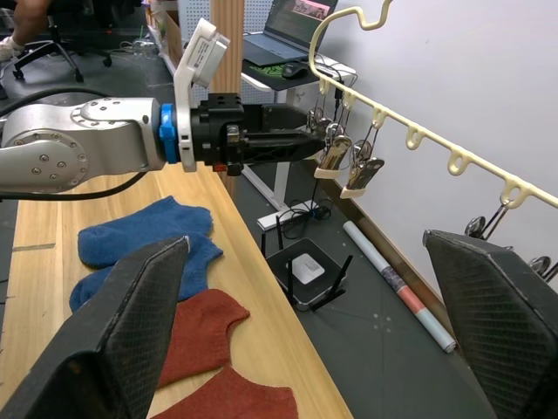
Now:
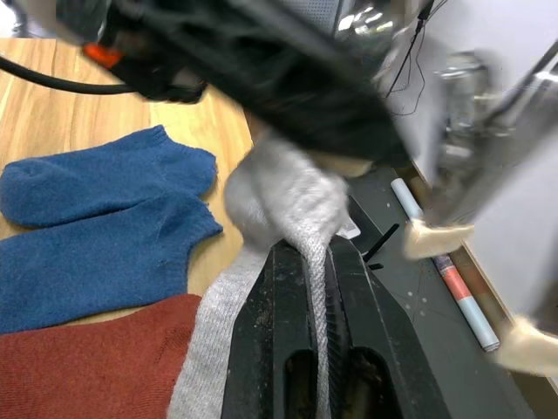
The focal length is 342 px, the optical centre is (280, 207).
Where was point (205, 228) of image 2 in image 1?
[213, 252]
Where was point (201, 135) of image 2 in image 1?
[197, 199]
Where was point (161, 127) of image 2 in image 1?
[171, 196]
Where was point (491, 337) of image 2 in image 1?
[447, 338]
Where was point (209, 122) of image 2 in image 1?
[200, 190]
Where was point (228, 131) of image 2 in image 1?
[214, 194]
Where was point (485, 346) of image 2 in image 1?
[445, 348]
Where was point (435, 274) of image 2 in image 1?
[393, 295]
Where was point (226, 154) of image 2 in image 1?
[215, 208]
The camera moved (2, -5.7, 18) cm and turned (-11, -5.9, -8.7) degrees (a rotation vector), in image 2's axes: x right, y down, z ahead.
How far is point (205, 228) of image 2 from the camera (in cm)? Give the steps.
Match in image 1: (213, 252)
Lens distortion: small
Without the rotation = (213, 252) rotated by (11, 5.9, 8.7) degrees = (248, 178)
Parallax in y = 178 - 228 = -50 px
Pixels from centre = 178 - 207 = -29 px
Depth = (focal length * move down - pixels from centre * move ahead) / parallax = (342 * (-5.7) - (-29) * 18) / (-50) = (-1949.4 - (-522)) / (-50) = -1427.4 / (-50) = 28.5 cm
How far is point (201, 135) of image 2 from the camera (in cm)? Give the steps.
Match in image 1: (197, 199)
Lens distortion: small
Without the rotation = (197, 199) rotated by (11, 5.9, 8.7) degrees = (239, 123)
Parallax in x = 239 - 201 = 38 px
Pixels from centre = 239 - 280 = -41 px
Depth = (focal length * move right - pixels from centre * move ahead) / parallax = (342 * 2 - (-41) * 18) / 38 = (684 - (-738)) / 38 = 1422 / 38 = 37.4 cm
